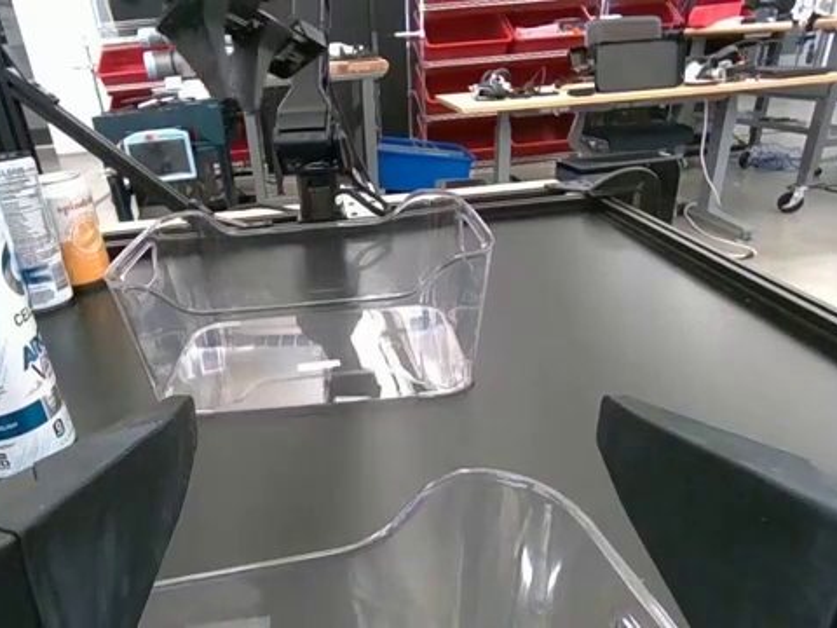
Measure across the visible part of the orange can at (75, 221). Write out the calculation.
Actual span ≈ 12.6 cm
Endpoints: (61, 171), (92, 282)
Span in the image = √((92 - 61)² + (282 - 171)²) = 115 px
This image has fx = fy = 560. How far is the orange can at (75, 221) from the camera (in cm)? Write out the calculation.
Depth = focal length × actual span / span in the image = 560 × 12.6 / 115 = 61.4 cm
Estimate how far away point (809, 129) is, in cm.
199.3
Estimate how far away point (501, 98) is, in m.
2.173
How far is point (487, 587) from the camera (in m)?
0.261
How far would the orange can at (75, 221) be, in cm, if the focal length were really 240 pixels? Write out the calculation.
Depth = focal length × actual span / span in the image = 240 × 12.6 / 115 = 26.3 cm
